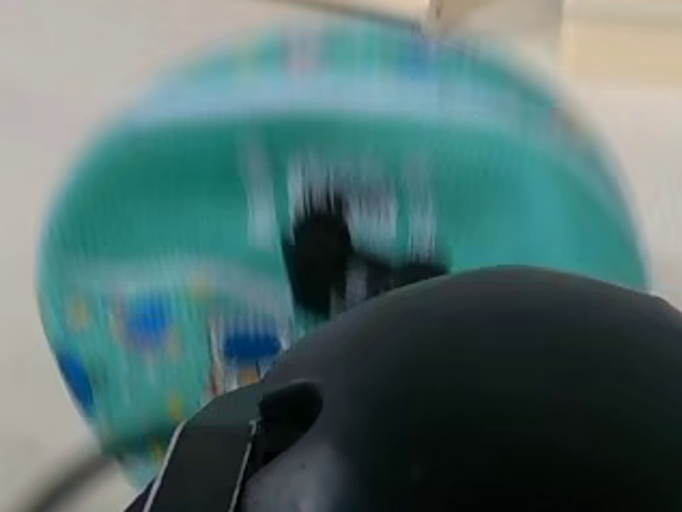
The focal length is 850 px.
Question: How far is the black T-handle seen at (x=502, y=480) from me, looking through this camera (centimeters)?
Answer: It's 5.8 cm away.

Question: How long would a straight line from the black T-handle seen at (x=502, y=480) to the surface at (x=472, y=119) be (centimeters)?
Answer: 15.4 cm or so.

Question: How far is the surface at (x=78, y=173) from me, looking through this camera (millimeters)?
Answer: About 235 mm.

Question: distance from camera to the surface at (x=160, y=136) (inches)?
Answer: That's 8.8 in.

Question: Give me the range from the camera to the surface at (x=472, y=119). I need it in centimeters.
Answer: That's 20.2 cm.

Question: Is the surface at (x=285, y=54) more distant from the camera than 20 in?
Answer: no

